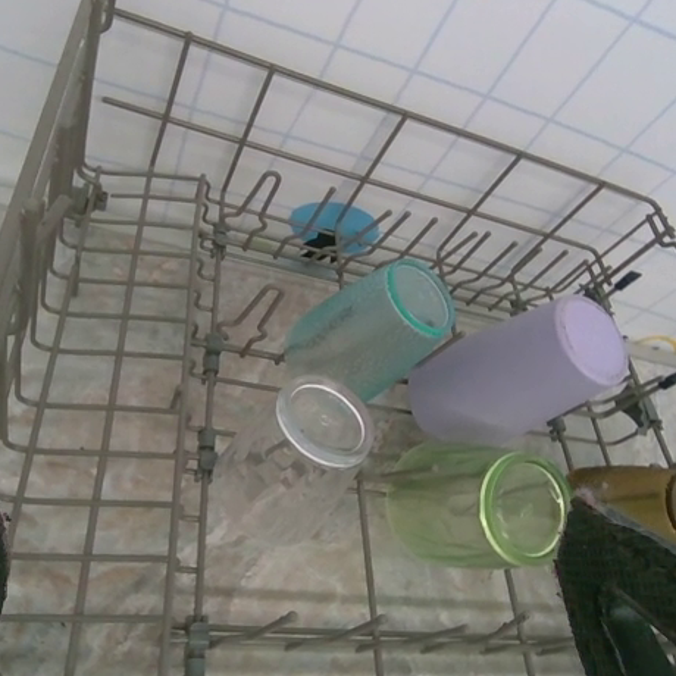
To stop the amber-brown cup located at (650, 503) from being pushed sideways into the light green cup located at (473, 503), which side of the amber-brown cup located at (650, 503) should a stopper go on, right or left, as the camera sees it?
left
The arm sets a ruler down so it separates the amber-brown cup located at (650, 503) from the lavender cup located at (518, 368). Which side of the ruler is the amber-brown cup located at (650, 503) on in the image, left or right?
right
Which direction, right or left, would the teal cup located at (375, 331) travel in this view if relocated farther from the gripper on the same side?
right
In a pixel editor, which arrow, right or left, would you hold to drag a marker placed on the teal cup located at (375, 331) over to the lavender cup located at (518, 368)?
right
If you spun the picture half a turn, which of the light green cup located at (473, 503) or the lavender cup located at (518, 368) would sit lower in the frame?
the lavender cup
Reading the picture upward from its lower edge, which comes last, the light green cup located at (473, 503) or the teal cup located at (375, 331)?
the teal cup
